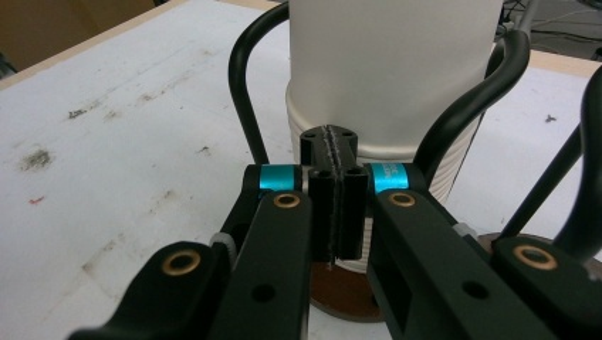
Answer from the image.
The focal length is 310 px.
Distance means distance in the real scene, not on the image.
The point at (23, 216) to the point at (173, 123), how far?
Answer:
13.4 cm
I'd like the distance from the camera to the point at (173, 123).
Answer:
29.2 cm
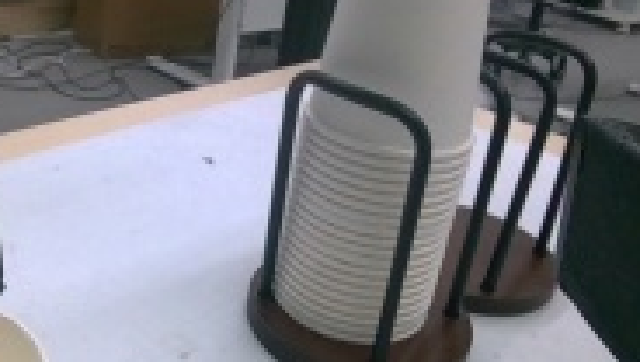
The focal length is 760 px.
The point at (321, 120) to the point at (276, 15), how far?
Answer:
223.7 cm
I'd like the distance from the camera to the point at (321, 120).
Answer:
31.7 cm
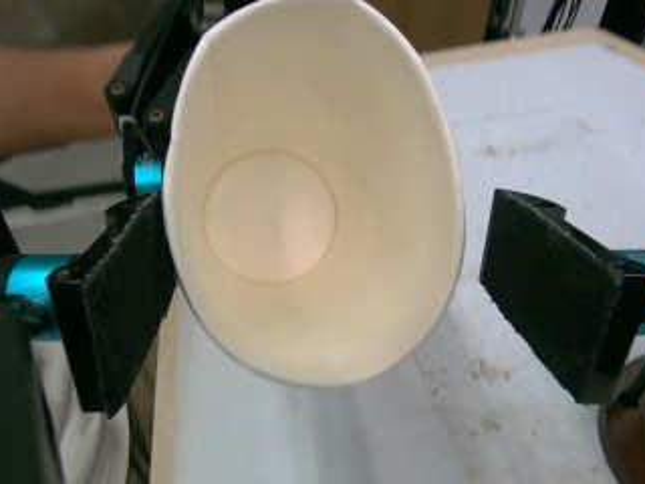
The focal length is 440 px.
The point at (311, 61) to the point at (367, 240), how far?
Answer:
5.6 cm
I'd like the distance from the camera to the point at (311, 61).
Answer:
10.8 cm
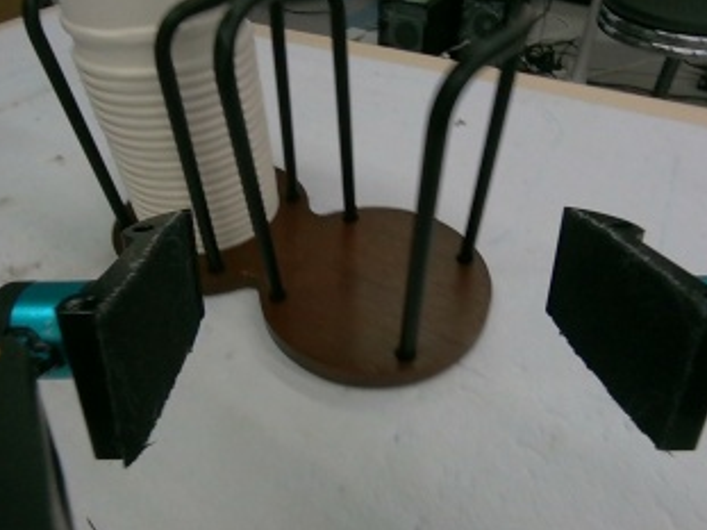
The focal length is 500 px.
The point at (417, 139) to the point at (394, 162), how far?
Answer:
3.2 cm
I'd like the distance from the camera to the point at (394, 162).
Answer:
32.1 cm
